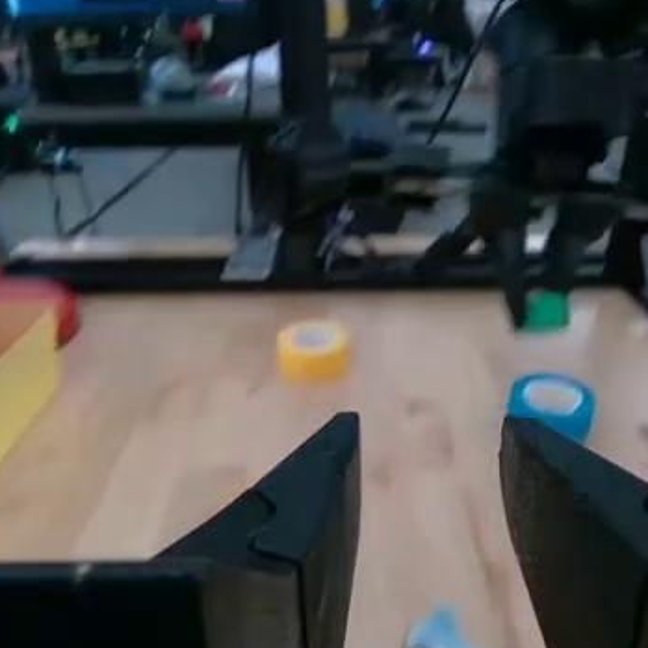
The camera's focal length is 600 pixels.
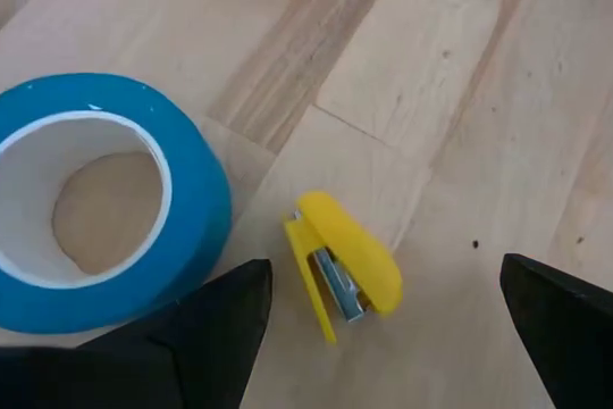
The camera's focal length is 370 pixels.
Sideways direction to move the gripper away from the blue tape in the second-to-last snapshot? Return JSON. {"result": "left"}
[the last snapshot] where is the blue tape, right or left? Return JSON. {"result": "left"}
